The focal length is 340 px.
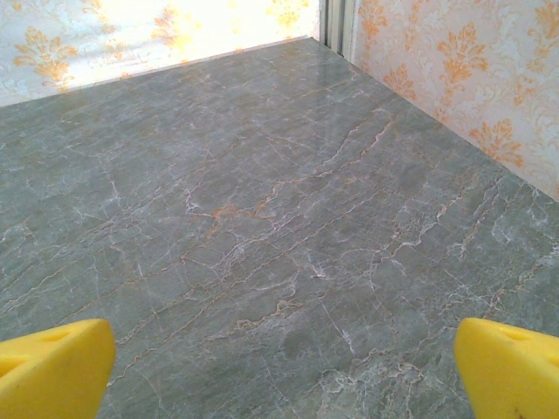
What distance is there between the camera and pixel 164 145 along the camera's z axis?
294 mm

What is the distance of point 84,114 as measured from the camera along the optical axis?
339 millimetres

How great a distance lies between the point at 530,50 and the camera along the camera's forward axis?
0.852 ft

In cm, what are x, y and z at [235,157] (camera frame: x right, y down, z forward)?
(-3.9, -4.0, 27.6)

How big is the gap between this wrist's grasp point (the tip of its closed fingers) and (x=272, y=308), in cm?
9.0

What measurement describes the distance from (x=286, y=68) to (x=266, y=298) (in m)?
0.29

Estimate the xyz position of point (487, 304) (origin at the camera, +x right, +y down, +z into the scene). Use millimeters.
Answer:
(107, 51, 176)

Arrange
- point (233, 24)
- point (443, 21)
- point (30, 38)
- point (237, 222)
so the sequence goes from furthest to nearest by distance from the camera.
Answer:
1. point (233, 24)
2. point (30, 38)
3. point (443, 21)
4. point (237, 222)

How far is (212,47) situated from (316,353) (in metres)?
0.39

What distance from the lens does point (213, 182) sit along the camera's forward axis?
10.05 inches

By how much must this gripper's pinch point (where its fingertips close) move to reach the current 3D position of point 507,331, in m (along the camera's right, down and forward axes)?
(0.053, -0.005, -0.012)

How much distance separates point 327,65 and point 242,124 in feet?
0.49

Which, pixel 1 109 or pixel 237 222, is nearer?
pixel 237 222

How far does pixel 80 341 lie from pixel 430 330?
0.15m

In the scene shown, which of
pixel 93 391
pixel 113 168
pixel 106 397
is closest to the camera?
pixel 93 391

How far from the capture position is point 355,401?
148 millimetres

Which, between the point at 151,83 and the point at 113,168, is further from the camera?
the point at 151,83

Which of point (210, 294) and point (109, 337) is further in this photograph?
point (210, 294)

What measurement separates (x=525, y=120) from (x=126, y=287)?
32.5 cm

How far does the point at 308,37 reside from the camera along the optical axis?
0.47m

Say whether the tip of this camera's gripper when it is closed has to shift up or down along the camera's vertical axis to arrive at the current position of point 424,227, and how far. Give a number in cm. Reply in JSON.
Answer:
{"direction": "up", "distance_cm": 2.2}

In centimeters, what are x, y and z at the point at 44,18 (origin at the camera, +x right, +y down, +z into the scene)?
(-24.1, -19.0, 34.3)

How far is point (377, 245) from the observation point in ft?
0.68

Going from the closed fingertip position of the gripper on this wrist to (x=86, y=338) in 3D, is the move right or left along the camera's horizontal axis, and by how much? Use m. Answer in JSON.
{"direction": "left", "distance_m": 0.048}

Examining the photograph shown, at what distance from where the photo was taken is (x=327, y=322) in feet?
0.57

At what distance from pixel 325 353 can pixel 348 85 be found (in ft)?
0.92

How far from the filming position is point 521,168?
296 millimetres
